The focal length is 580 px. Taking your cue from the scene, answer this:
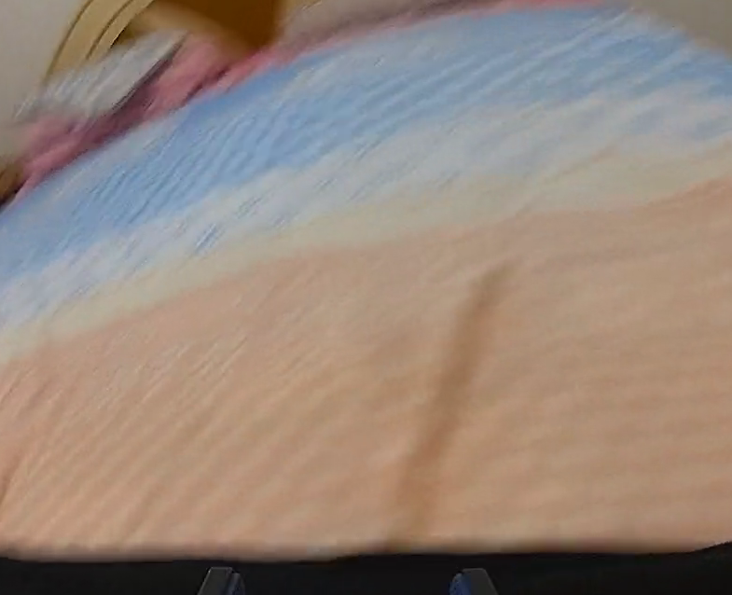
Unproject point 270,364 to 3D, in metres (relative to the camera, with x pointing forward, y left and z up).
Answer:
(0.305, 0.051, -0.035)

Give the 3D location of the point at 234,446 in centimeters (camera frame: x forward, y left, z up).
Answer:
(25.6, 6.1, -6.8)

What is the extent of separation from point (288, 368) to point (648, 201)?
24.4cm

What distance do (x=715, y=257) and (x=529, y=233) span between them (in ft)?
0.37

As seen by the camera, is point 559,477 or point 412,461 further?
point 412,461

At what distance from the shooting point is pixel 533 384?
0.23m

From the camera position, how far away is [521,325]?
26.9 centimetres

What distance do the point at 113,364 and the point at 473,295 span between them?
0.25 meters

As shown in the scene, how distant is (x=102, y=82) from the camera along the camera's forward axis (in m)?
1.26

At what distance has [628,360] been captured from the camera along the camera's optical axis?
0.23 meters

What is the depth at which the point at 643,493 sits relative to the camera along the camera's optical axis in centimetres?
16.9

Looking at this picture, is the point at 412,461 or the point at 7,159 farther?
the point at 7,159

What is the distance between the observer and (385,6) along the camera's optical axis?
1.27 meters

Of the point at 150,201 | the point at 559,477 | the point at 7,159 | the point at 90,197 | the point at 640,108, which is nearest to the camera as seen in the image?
the point at 559,477

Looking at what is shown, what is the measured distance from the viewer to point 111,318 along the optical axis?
17.50 inches

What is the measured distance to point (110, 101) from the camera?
1.24 metres

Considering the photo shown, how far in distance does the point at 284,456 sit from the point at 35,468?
0.18 meters

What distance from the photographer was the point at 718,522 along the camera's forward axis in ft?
0.49

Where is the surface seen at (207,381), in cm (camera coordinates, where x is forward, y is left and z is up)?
(31.3, 8.9, -4.6)

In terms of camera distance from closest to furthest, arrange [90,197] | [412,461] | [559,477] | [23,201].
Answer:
[559,477]
[412,461]
[90,197]
[23,201]

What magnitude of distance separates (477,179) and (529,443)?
0.27 meters

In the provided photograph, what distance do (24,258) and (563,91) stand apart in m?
0.75
